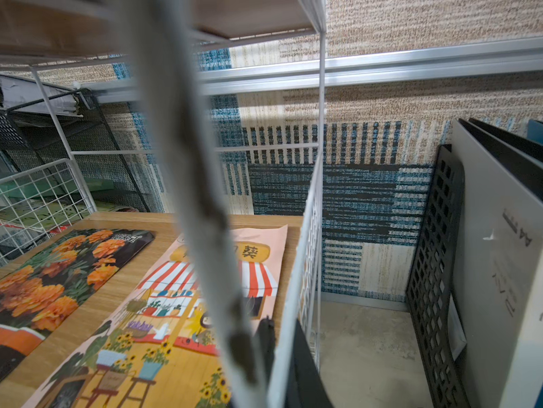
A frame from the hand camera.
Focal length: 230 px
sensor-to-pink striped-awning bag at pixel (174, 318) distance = 0.147 metres
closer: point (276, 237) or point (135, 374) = Point (135, 374)
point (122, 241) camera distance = 0.228 metres
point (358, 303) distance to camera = 0.458 metres
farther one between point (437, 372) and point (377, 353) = Point (377, 353)
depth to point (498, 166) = 0.172 metres
